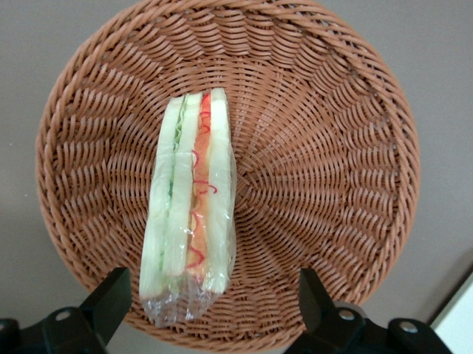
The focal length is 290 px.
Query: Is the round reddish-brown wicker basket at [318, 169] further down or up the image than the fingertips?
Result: up
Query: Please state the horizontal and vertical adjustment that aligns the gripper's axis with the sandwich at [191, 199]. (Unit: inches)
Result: 0.7 inches to the left / 1.5 inches up
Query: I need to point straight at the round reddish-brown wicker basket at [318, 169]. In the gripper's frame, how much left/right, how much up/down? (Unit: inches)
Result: 3.3 inches to the right / 1.8 inches up
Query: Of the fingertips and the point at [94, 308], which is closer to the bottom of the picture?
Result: the point at [94, 308]
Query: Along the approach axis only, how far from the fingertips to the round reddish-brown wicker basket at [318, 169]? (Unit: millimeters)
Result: 99 millimeters
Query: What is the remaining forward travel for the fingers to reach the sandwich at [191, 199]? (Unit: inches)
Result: 0.7 inches
